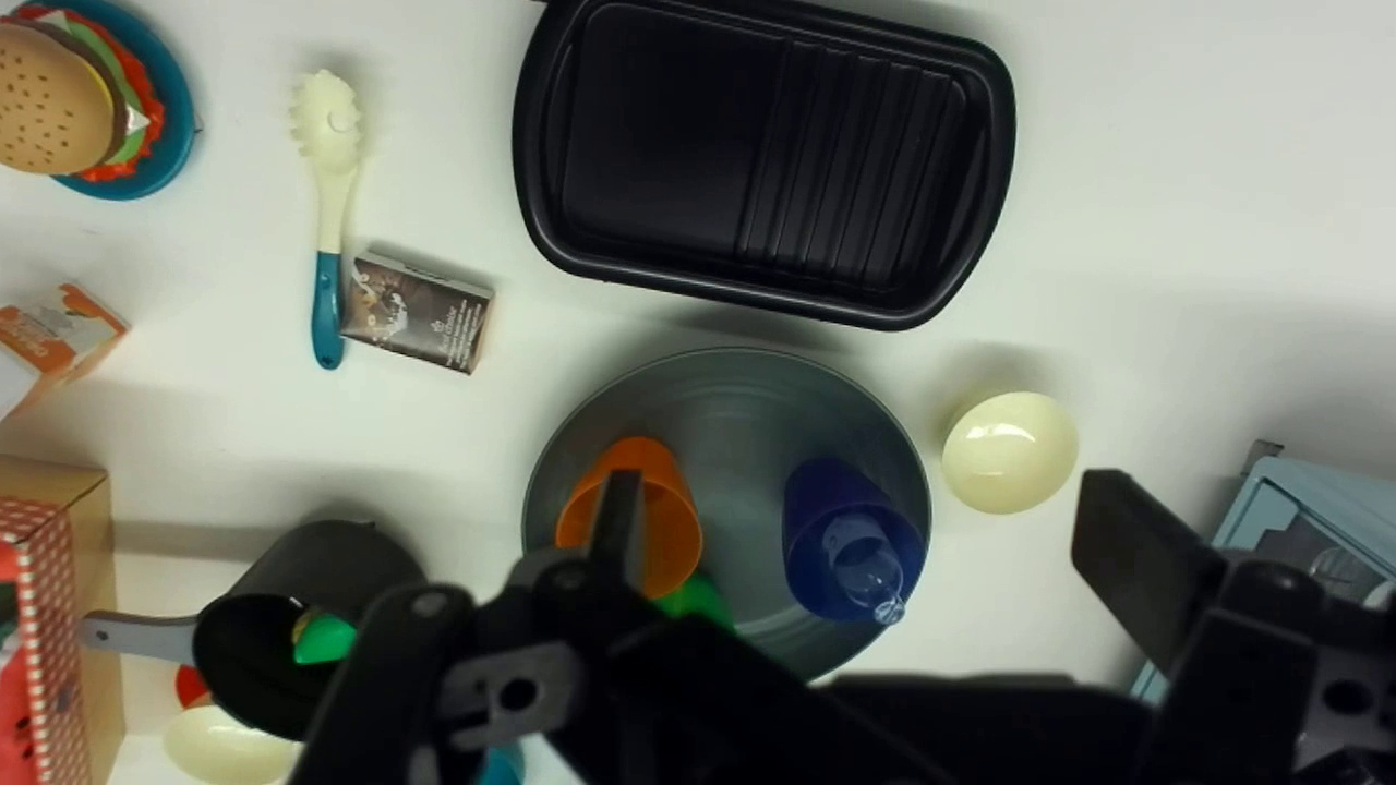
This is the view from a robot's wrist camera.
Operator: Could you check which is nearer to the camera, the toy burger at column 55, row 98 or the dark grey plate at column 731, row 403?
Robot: The toy burger
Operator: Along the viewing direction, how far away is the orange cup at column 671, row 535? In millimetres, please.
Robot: About 452 mm
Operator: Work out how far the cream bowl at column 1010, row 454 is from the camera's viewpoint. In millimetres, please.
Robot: About 489 mm
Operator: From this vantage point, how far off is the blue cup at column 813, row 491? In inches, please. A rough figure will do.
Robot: About 18 in
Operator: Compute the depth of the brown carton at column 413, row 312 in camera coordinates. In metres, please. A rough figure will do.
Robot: About 0.44 m
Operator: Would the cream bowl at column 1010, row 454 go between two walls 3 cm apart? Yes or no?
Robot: No
